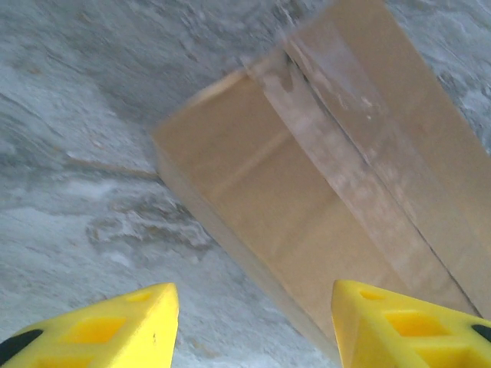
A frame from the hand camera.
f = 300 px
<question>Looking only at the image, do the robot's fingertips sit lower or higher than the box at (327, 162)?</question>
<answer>lower</answer>
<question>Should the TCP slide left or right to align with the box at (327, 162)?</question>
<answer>right</answer>
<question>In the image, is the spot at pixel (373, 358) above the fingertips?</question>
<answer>no</answer>
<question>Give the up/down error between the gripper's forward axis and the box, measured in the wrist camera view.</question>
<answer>up: 0.02 meters</answer>
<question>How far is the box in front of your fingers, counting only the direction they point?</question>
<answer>0.05 meters</answer>
